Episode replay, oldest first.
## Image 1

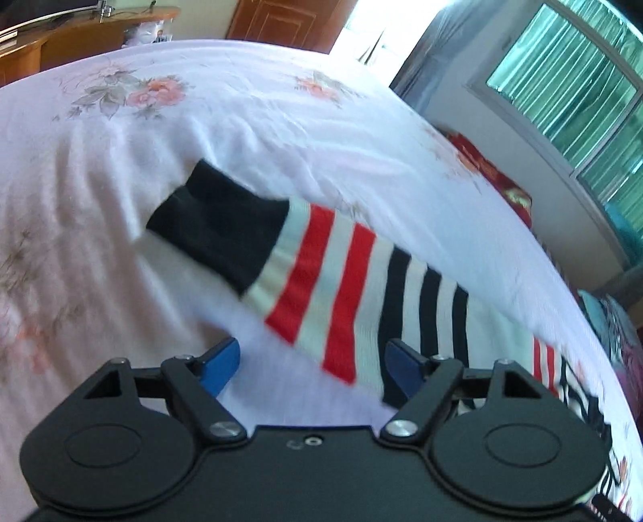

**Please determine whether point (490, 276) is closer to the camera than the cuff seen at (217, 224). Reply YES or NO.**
NO.

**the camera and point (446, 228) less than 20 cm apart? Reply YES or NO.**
NO.

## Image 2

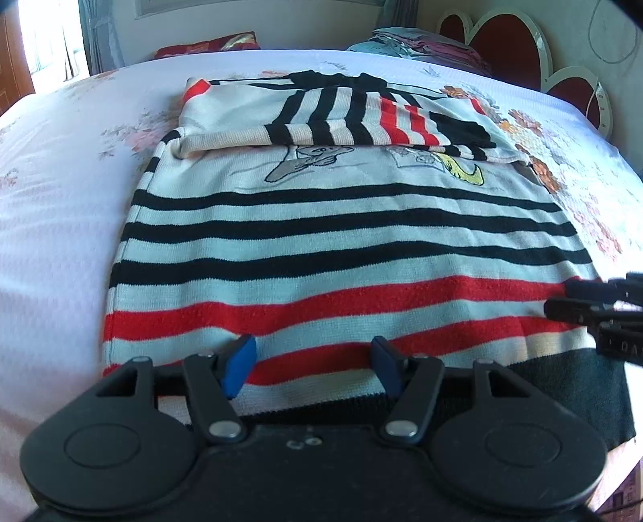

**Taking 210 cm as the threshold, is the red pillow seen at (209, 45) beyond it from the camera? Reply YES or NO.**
NO.

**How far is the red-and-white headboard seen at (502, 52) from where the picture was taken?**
Depth: 101.9 cm.

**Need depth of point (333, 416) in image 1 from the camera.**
The depth is 14.8 cm.

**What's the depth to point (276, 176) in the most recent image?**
Point (276, 176) in the most recent image sits about 24.7 cm away.

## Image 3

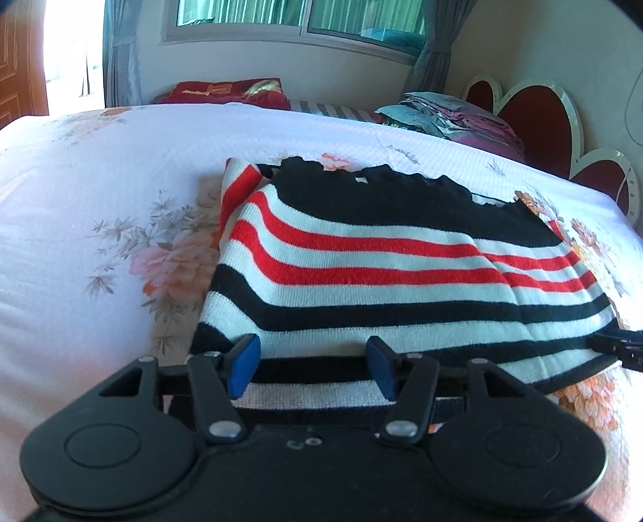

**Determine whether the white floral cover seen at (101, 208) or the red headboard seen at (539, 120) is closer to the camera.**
That's the white floral cover.

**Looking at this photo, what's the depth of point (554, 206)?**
Looks like 45.7 cm.

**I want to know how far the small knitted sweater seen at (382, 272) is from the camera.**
The camera is 21.0 cm from the small knitted sweater seen at (382, 272).

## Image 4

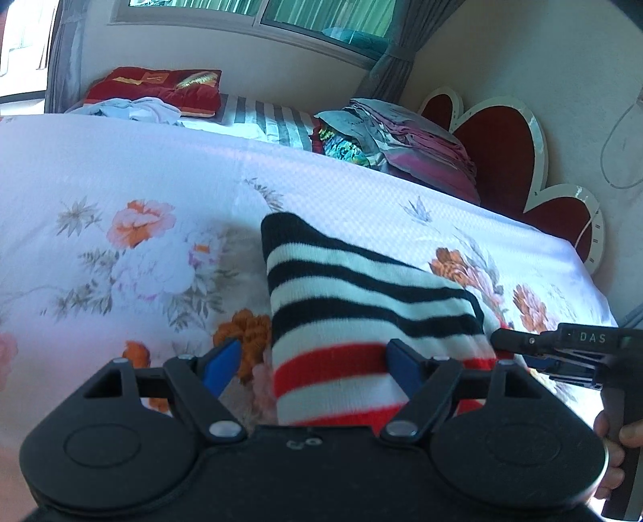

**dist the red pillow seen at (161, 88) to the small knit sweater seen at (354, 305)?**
About 137.8 cm apart.

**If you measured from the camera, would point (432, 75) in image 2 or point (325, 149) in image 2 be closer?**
Point (325, 149) in image 2 is nearer.

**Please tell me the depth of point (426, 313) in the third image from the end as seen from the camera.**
Roughly 17.4 cm.

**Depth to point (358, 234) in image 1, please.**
The camera is 22.6 cm from point (358, 234) in image 1.

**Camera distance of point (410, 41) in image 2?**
94.0 cm, roughly.

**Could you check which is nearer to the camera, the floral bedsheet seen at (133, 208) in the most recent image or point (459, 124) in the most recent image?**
That would be the floral bedsheet seen at (133, 208) in the most recent image.

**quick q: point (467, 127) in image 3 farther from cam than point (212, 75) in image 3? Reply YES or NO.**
NO.

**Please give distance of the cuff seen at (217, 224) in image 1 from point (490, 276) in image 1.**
Straight line: 30.3 cm.

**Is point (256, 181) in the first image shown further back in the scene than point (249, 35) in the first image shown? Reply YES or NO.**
NO.

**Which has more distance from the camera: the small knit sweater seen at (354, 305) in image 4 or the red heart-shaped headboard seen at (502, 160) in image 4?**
The red heart-shaped headboard sits farther back.

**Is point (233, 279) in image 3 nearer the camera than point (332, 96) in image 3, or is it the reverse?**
Point (233, 279) in image 3 is closest.

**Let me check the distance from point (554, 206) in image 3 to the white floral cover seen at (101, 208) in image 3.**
I get 73.9 cm.

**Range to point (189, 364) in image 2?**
Approximately 9.0 cm.

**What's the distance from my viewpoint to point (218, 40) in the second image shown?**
I'd say 132.5 cm.

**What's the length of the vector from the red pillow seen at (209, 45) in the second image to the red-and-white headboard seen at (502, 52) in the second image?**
roughly 162.8 cm

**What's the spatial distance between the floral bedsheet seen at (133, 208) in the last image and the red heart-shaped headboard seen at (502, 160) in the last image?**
Around 143.7 cm.

